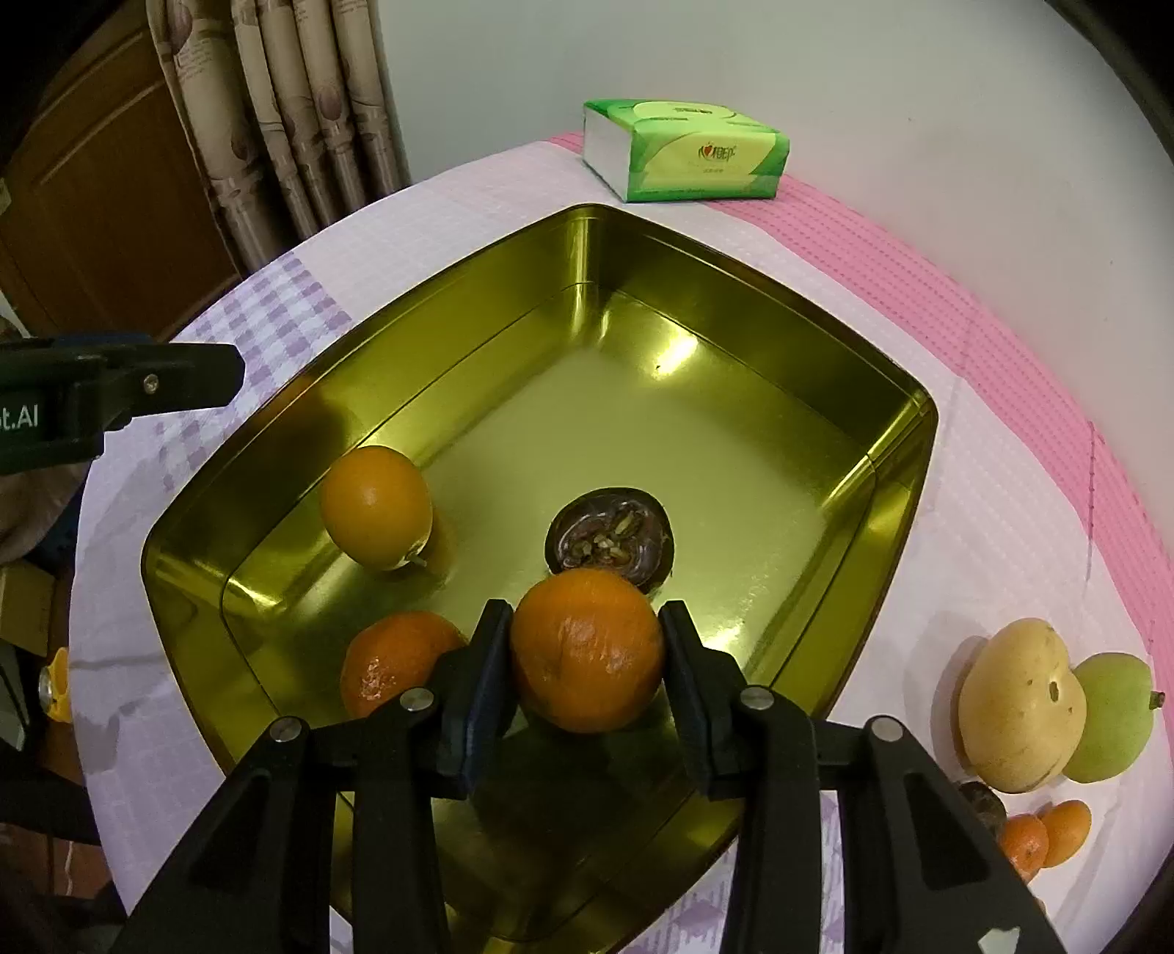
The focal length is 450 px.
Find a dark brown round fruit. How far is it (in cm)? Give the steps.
Position in the image: (617, 528)
Edges: (552, 521), (674, 547)
Size in the image = sqrt((674 - 552)^2 + (547 - 521)^2) = 125 px
True size: about 3.7 cm
Depth = focal length * true size / size in the image = 450 * 3.7 / 125 = 13.3 cm
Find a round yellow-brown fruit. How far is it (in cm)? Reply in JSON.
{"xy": [376, 505], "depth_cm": 12.3}
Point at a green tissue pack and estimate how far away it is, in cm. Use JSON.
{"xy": [658, 150], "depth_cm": 22.9}
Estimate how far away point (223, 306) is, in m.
0.224
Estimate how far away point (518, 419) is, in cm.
17.4
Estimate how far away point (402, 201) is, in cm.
27.4
